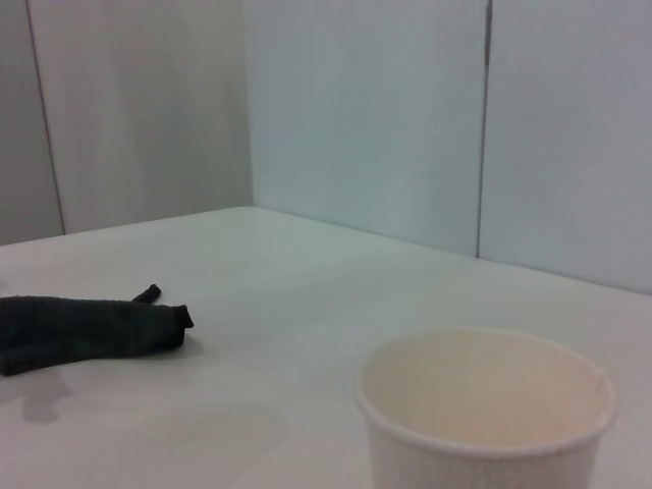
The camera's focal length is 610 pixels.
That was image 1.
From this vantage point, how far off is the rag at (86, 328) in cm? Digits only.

37.8

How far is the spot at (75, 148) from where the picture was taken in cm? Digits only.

147.9

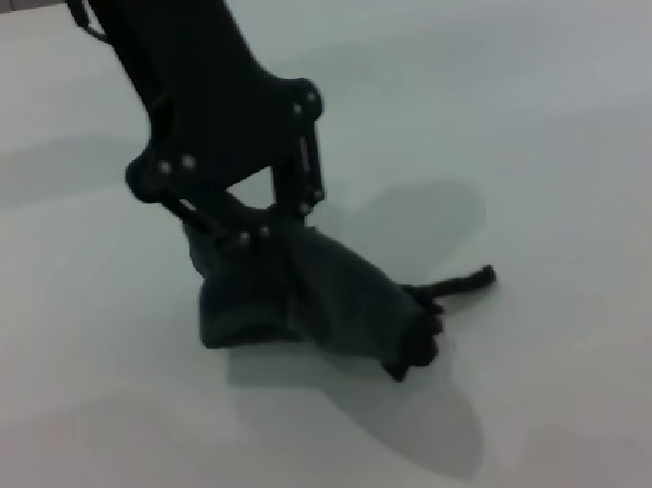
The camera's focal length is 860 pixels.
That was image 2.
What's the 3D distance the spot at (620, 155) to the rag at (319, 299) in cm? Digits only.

25.8

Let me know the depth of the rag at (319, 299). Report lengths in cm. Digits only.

32.8

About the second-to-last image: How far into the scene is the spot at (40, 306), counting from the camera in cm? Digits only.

38.2

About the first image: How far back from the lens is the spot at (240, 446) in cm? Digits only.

29.3

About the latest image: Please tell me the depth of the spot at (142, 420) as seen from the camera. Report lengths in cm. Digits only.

36.8

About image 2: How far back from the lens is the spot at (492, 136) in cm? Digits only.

52.2

